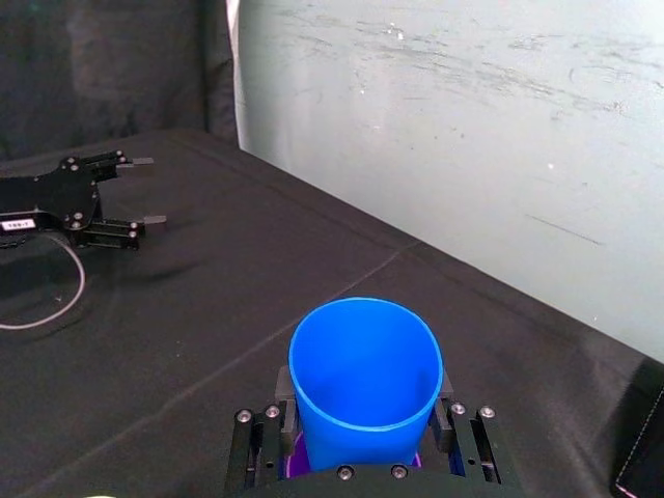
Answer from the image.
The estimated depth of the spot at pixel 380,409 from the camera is 197 mm.
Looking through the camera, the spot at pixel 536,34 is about 564 mm away.
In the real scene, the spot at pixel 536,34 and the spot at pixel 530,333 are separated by 434 mm, point to point.
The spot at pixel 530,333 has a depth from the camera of 383 mm.
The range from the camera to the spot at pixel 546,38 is 557 mm.
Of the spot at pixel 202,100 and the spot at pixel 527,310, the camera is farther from the spot at pixel 202,100.
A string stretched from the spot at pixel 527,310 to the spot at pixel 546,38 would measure 396 mm.
